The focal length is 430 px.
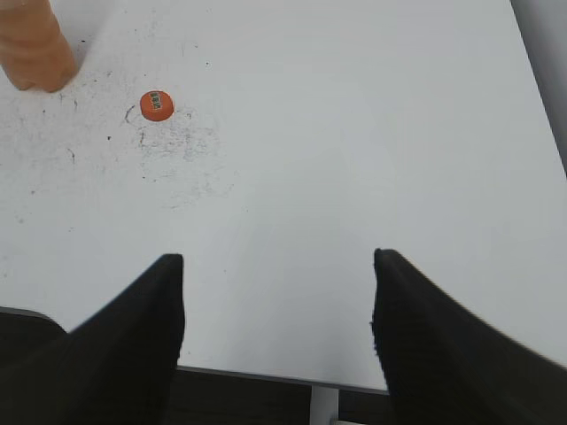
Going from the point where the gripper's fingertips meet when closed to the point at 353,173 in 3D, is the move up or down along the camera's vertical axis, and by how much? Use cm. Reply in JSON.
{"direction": "up", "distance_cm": 4.6}

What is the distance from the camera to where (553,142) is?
450 millimetres

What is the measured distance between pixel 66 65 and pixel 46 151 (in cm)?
9.1

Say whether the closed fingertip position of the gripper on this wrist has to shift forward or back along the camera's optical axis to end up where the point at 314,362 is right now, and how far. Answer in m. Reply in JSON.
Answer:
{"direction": "forward", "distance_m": 0.192}

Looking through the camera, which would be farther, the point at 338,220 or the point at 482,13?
the point at 482,13

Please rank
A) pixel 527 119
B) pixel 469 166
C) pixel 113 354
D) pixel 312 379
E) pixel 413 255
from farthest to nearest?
pixel 527 119 → pixel 469 166 → pixel 413 255 → pixel 312 379 → pixel 113 354

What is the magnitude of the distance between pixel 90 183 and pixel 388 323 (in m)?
0.329

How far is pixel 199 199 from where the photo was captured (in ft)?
1.226

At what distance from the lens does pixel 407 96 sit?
464 mm

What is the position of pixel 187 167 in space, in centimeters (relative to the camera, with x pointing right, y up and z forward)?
(-8.8, 2.5, 38.9)

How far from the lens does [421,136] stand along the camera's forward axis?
436 millimetres

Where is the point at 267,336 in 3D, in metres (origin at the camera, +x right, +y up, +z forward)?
(-0.013, -0.103, 0.319)

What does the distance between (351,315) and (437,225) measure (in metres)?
0.117

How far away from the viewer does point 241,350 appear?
0.312 m

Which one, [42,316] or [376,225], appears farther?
[376,225]

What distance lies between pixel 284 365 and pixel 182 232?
0.132 m

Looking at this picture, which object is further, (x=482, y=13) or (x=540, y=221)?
(x=482, y=13)

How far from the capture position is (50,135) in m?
0.393

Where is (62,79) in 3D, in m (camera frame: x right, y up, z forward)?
(-0.213, 0.111, 0.419)

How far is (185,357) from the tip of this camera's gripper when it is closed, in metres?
0.216

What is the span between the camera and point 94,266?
0.333 metres

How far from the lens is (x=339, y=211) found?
381 millimetres

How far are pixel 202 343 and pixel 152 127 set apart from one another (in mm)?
207

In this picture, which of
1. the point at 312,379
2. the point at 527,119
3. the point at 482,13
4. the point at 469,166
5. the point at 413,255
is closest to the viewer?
the point at 312,379

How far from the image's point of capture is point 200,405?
945 millimetres

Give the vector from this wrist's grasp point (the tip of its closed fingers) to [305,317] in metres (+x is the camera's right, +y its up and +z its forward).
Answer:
(0.016, -0.067, 0.208)
